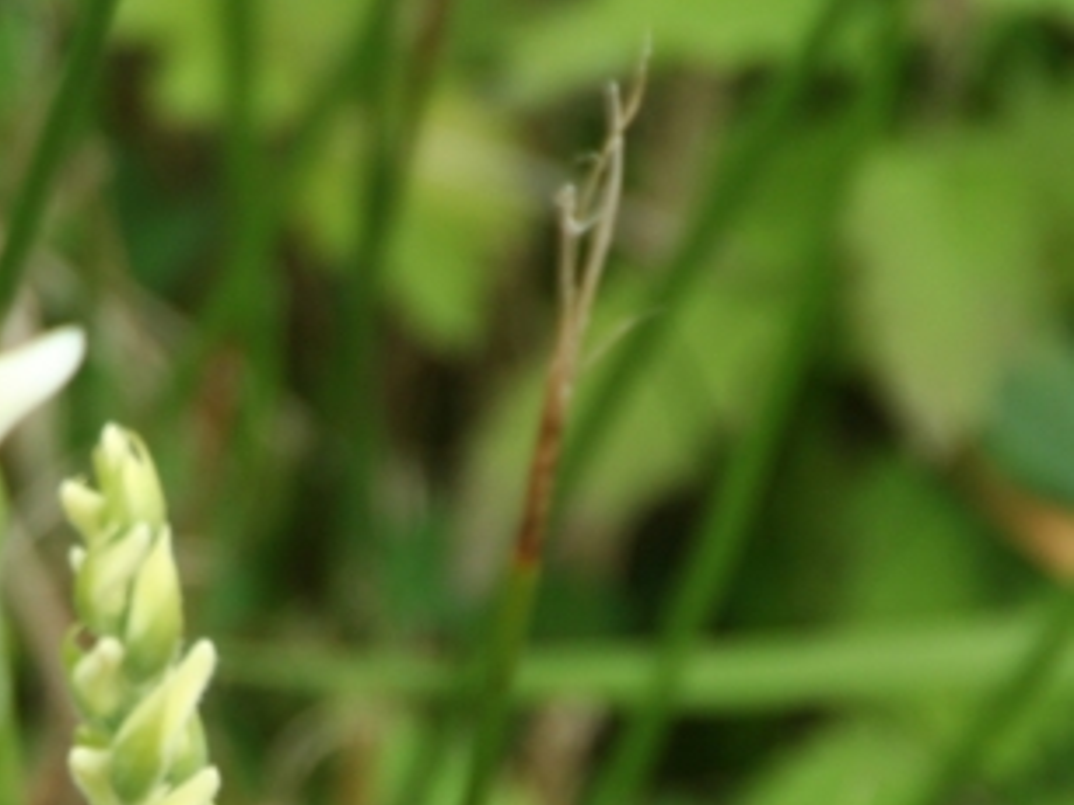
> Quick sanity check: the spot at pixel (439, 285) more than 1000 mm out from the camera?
No.
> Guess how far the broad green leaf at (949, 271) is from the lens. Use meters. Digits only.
0.438
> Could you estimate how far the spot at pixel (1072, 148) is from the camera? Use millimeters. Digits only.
453
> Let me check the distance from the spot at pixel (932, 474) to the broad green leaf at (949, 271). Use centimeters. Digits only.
2.6
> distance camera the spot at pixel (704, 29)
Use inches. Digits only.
16.5
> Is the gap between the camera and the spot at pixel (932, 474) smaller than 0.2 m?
No.
